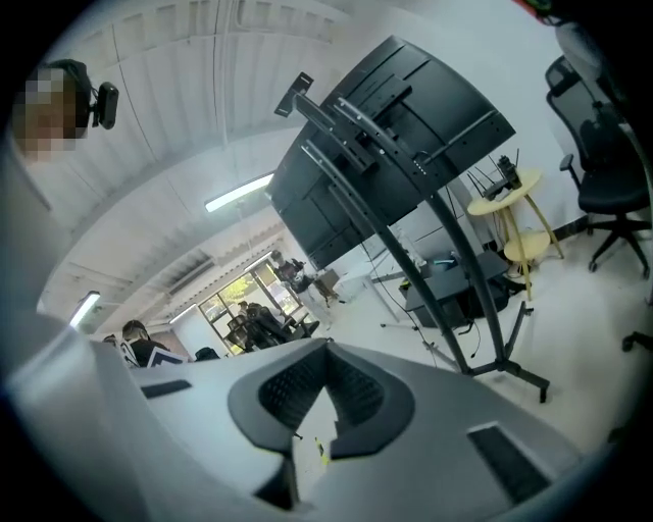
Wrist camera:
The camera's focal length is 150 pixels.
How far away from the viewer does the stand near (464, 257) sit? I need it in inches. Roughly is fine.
17 in
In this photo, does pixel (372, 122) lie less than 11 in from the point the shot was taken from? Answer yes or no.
No
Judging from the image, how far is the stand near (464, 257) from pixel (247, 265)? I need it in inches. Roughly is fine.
218 in
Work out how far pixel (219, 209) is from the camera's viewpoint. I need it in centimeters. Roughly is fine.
255 cm
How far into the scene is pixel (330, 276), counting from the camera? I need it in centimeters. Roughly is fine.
408 cm
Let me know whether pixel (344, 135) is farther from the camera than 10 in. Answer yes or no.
Yes
